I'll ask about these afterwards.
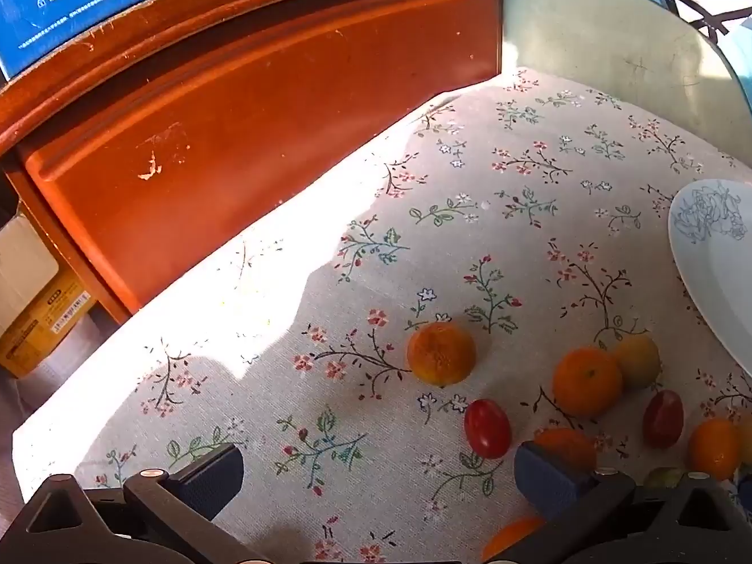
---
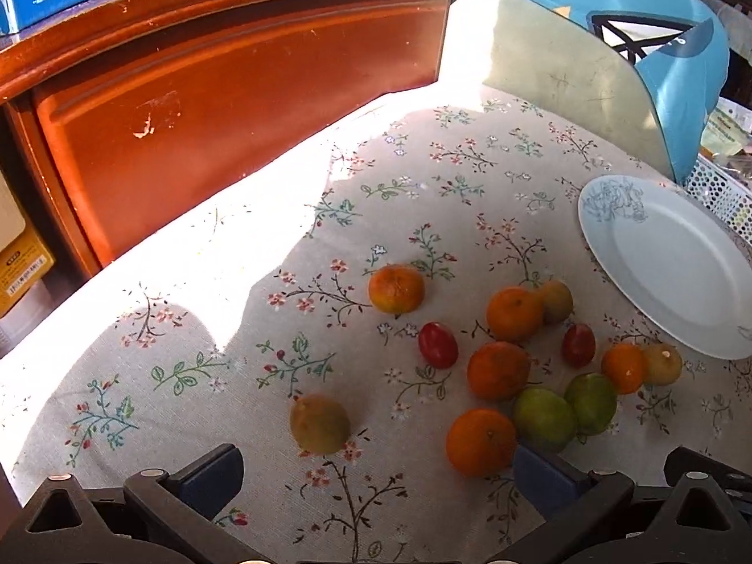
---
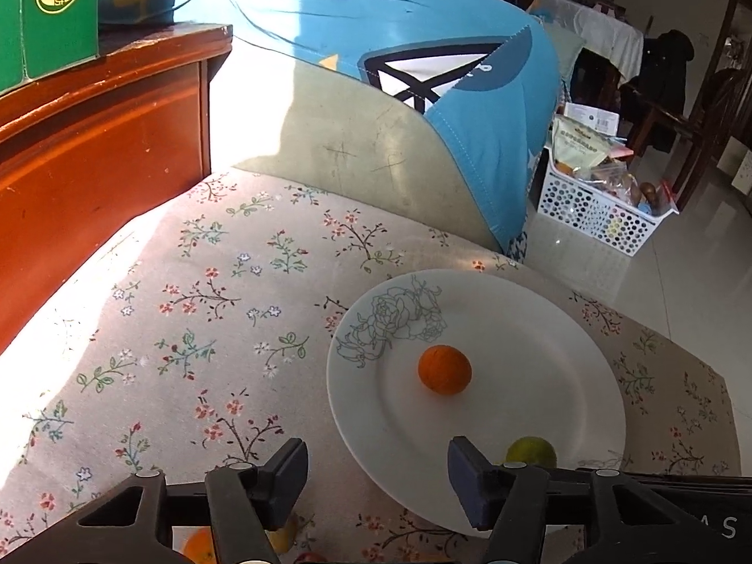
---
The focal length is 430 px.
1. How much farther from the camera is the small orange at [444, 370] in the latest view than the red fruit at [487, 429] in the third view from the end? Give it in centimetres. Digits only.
8.5
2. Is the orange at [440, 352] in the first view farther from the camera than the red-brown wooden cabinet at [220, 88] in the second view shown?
nope
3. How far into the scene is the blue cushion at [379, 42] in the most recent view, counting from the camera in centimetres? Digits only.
28.1
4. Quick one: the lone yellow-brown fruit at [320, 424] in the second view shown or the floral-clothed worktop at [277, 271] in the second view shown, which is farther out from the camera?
floral-clothed worktop
